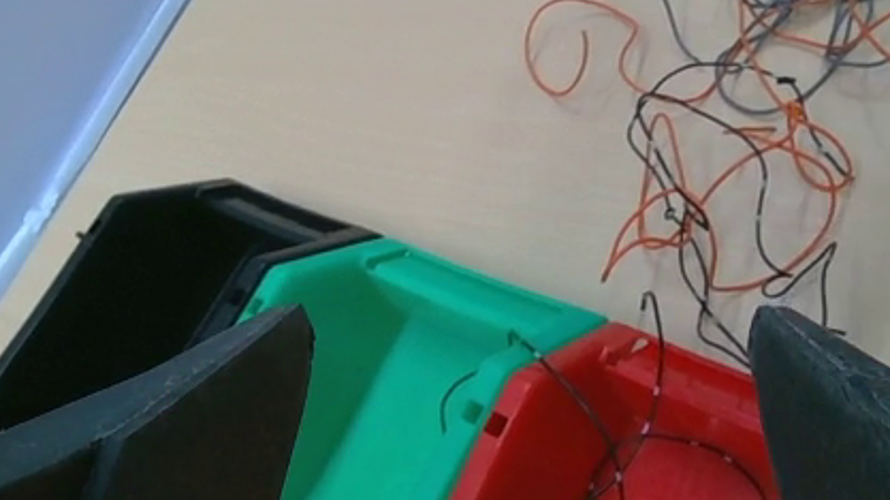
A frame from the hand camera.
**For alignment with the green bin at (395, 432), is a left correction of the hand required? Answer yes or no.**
yes

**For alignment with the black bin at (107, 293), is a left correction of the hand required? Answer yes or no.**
yes

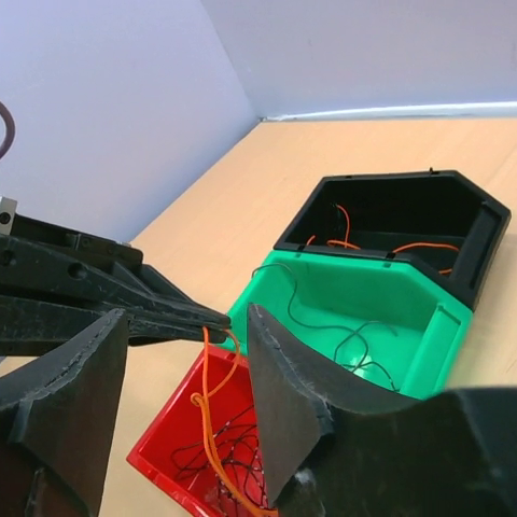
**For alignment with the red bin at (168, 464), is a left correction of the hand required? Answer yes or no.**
yes

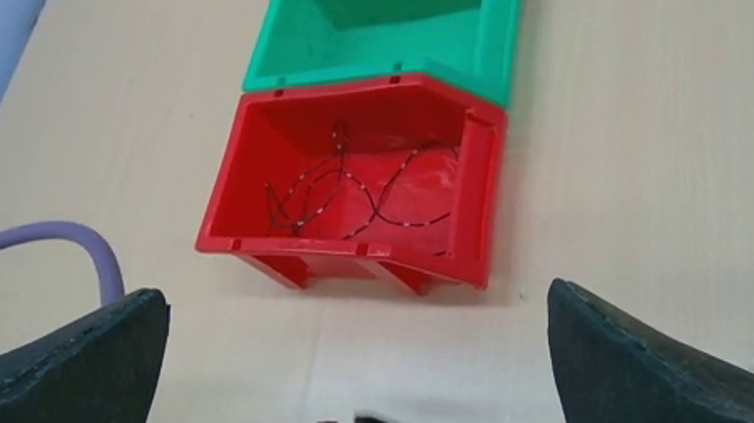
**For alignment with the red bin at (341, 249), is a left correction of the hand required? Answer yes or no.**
yes

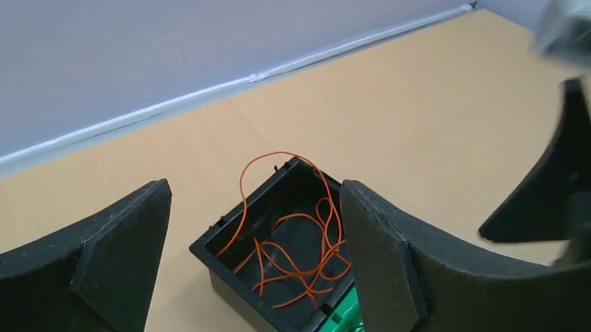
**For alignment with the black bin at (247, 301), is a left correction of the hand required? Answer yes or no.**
yes

